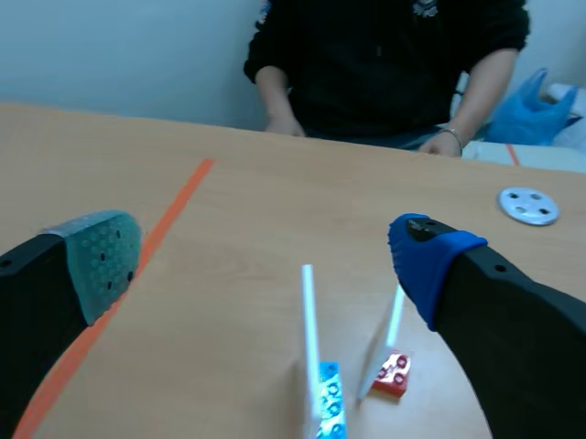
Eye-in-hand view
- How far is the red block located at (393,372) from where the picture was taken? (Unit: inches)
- about 12.7 in
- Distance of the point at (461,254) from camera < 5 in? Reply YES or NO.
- YES
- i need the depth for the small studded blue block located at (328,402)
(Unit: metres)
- about 0.299 m
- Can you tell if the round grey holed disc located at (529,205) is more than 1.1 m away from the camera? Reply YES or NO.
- NO
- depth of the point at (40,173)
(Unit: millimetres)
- about 547 mm
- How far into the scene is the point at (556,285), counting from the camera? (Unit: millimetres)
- about 412 mm
